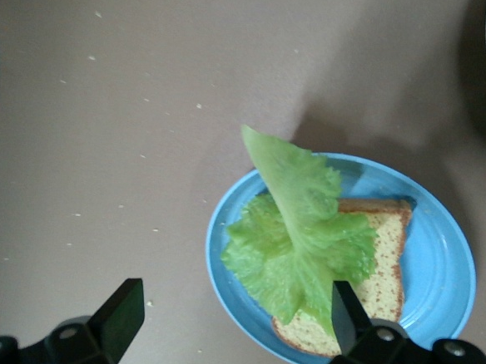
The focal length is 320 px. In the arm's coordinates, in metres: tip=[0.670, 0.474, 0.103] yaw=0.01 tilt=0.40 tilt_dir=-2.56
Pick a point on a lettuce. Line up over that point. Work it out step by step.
Lettuce: pixel (292, 244)
Spot straight below the gripper: (274, 233)
Gap right in the picture ≈ 0.013 m
Gap up in the picture ≈ -0.003 m
Picture right, in the arm's axes = (cos(yaw), sin(yaw)) = (cos(0.01), sin(0.01)) = (1.000, 0.010)
Picture up, in the arm's axes = (-sin(yaw), cos(yaw)) = (-0.010, 1.000)
Move = gap right · picture right + gap up · picture up = 0.013 · (1.000, 0.010) + (-0.003) · (-0.010, 1.000) = (0.013, -0.003) m
New position = tip + move = (0.670, 0.474) + (0.013, -0.003) = (0.683, 0.471) m
Distance to move = √(0.013² + (-0.003)²) = 0.013 m
Lined up before the move (within 0.02 m)? 0.013 < 0.02, so yes
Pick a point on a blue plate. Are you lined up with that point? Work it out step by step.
Blue plate: pixel (437, 260)
Spot straight below the gripper: (274, 233)
Gap right in the picture ≈ 0.108 m
Gap up in the picture ≈ -0.023 m
Picture right, in the arm's axes = (cos(yaw), sin(yaw)) = (cos(0.01), sin(0.01)) = (1.000, 0.010)
Picture up, in the arm's axes = (-sin(yaw), cos(yaw)) = (-0.010, 1.000)
Move = gap right · picture right + gap up · picture up = 0.108 · (1.000, 0.010) + (-0.023) · (-0.010, 1.000) = (0.108, -0.022) m
New position = tip + move = (0.670, 0.474) + (0.108, -0.022) = (0.778, 0.452) m
Distance to move = √(0.108² + (-0.022)²) = 0.110 m
Lined up (within 0.02 m)? 0.110 ≥ 0.02, so no
